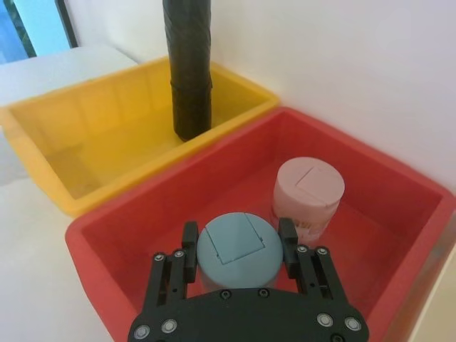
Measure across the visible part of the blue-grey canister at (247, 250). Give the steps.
Physical size ≈ 4.9 cm
Opposite edges: (197, 250), (282, 250)
Size in the image = 282 - 197 = 85 px
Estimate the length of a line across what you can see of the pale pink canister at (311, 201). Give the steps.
Physical size ≈ 4.7 cm
Opposite edges: (275, 184), (334, 213)
Size in the image = √((334 - 275)² + (213 - 184)²) = 66 px
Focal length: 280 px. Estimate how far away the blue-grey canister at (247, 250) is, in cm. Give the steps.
Depth = focal length · physical size / size in the image = 280 · 4.9 / 85 = 16.1 cm
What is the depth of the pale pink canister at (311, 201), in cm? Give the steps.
Depth = focal length · physical size / size in the image = 280 · 4.7 / 66 = 19.9 cm
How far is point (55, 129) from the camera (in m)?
0.317
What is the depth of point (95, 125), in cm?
34.7
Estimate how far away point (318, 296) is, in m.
0.127
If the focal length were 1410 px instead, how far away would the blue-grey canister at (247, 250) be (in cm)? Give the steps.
Depth = focal length · physical size / size in the image = 1410 · 4.9 / 85 = 81.3 cm
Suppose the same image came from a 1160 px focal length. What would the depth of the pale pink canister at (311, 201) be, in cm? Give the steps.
Depth = focal length · physical size / size in the image = 1160 · 4.7 / 66 = 82.6 cm
